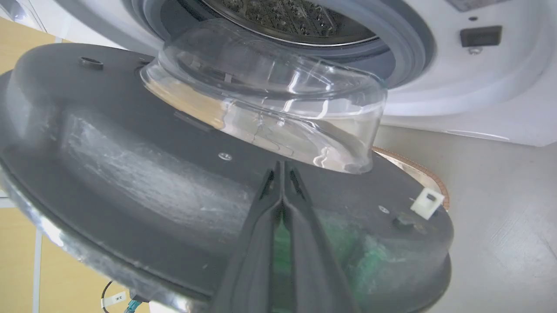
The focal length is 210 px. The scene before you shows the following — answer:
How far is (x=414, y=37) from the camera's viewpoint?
0.153 m

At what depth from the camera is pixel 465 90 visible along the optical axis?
219mm

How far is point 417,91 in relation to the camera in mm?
267

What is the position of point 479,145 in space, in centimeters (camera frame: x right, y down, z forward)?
(46.9, -1.8, 47.5)

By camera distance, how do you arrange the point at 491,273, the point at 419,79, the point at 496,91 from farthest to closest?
the point at 491,273
the point at 419,79
the point at 496,91

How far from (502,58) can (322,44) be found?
31.4 centimetres

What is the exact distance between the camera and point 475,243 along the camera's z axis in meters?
0.466

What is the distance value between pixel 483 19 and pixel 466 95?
0.486 ft

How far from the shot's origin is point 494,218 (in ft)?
1.465

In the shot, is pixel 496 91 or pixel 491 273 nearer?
pixel 496 91

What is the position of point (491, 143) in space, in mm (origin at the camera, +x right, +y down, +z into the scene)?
(485, -22, 459)

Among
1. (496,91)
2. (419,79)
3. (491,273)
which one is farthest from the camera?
(491,273)

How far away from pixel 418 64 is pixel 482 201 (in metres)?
0.470

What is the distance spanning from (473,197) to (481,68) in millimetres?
458

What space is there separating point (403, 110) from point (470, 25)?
237 millimetres

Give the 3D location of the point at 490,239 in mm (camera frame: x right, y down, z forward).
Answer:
(474, 193, 448)

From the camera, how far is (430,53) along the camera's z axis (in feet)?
0.557

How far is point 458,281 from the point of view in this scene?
1.569ft

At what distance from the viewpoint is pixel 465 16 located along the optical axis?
0.115 meters

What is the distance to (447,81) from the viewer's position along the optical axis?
0.702 ft

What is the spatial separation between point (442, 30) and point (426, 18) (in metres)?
0.017
